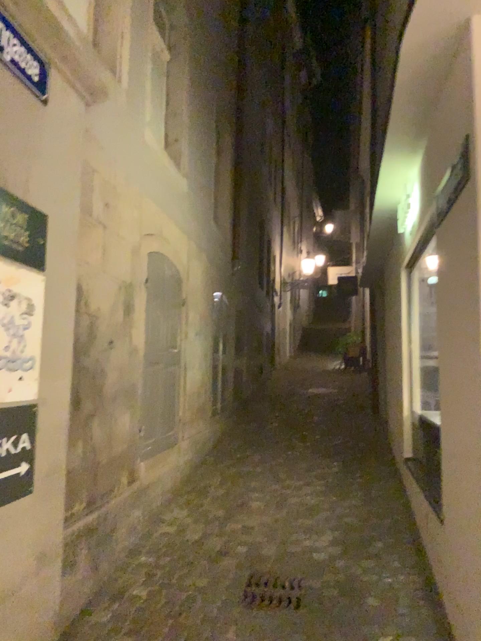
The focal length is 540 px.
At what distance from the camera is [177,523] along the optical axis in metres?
4.32

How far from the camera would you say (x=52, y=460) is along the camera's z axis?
2658mm

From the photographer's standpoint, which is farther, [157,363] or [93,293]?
[157,363]

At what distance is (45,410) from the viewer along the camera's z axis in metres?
2.57

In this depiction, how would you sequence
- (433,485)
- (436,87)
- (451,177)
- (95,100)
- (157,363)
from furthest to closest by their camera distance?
(157,363) > (433,485) > (95,100) > (436,87) > (451,177)

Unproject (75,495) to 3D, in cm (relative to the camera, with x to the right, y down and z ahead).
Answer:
(-95, 105, 311)

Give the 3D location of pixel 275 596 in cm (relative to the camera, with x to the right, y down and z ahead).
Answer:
(22, 174, 331)

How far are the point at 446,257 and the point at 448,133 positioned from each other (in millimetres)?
611

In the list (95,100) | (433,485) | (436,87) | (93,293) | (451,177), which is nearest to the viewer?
(451,177)

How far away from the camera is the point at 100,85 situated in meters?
3.08

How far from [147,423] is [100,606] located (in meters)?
1.67

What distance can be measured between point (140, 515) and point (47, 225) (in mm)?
2661

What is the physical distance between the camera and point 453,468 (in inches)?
104

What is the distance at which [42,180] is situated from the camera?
2.54m

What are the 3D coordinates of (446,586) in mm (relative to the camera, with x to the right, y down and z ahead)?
(1049, 1385, 2732)

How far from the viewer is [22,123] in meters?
2.35

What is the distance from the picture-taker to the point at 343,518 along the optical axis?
14.6 feet

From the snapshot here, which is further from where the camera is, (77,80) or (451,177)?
(77,80)

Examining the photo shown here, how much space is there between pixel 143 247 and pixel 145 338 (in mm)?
739

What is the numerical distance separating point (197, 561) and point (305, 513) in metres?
1.23

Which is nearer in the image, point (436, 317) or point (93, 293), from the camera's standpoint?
point (436, 317)

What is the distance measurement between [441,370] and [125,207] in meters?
2.47

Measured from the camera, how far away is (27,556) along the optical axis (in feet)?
8.05
